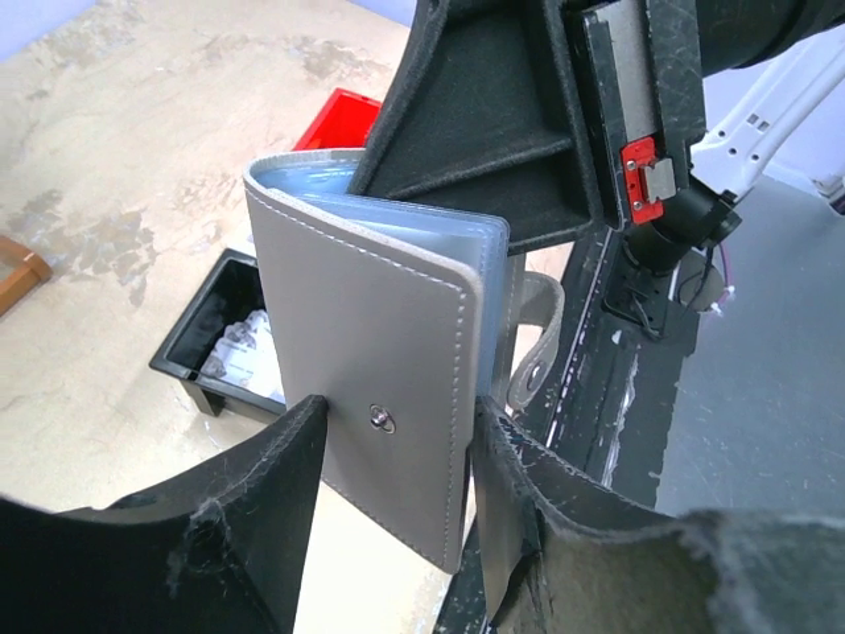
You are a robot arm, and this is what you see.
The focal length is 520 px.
**Question:** If I'm looking through this camera, how far away is the card holder at column 383, row 291? Answer in centimetres.
**Answer:** 11.1 cm

